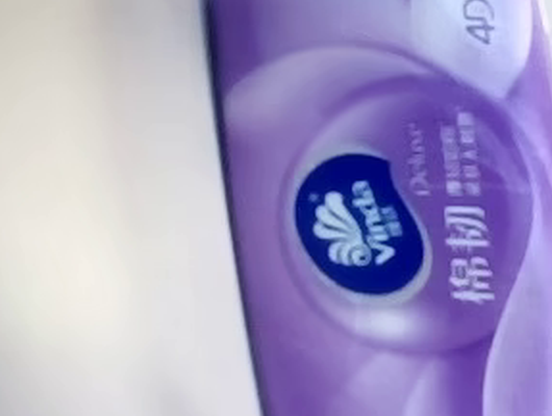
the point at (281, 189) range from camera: 15.2cm.
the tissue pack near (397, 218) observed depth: 14.9cm.
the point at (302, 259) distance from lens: 15.3cm.
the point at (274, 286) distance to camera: 15.4cm.
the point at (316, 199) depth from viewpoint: 15.1cm.
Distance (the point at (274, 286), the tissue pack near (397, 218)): 2.7cm.
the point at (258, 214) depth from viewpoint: 15.4cm.
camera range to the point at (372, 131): 14.8cm.
